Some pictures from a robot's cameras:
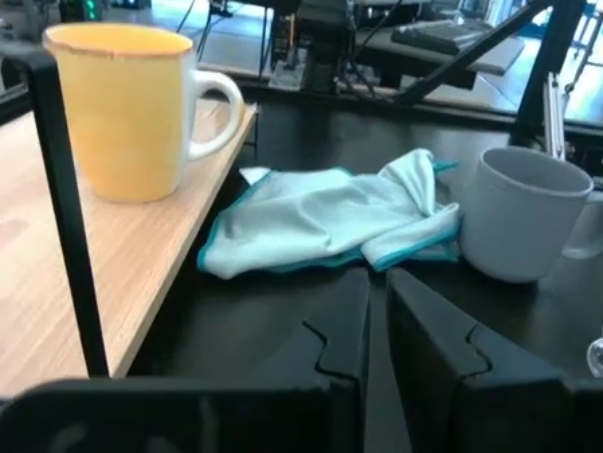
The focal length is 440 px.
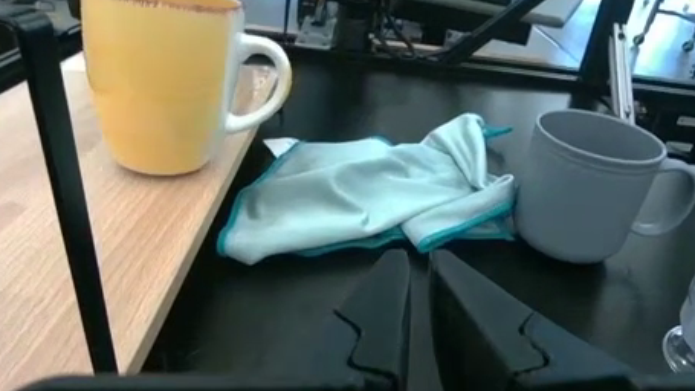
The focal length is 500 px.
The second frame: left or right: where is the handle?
right
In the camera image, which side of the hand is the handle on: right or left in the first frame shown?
left
